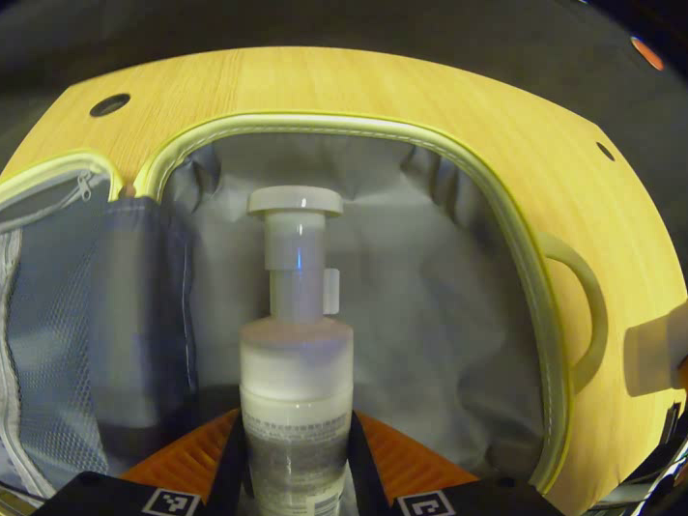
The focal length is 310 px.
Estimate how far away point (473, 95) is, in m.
0.30
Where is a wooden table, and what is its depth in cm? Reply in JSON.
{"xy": [358, 83], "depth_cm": 28.5}
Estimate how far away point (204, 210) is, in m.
0.20
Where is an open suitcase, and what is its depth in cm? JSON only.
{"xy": [556, 344], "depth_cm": 11.3}
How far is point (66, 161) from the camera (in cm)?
14.9
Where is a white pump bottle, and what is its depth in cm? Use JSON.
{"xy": [297, 392], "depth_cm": 10.0}
